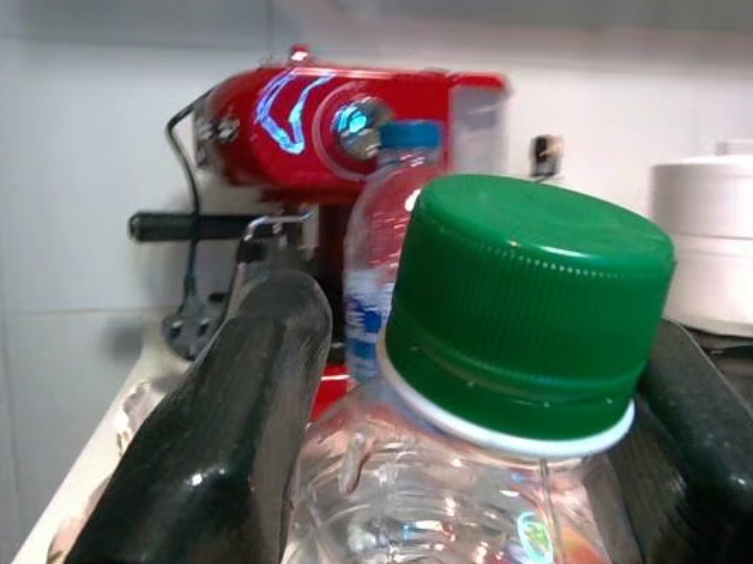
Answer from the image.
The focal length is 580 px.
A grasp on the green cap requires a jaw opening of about 1.2 inches.
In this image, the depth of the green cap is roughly 2.2 inches.
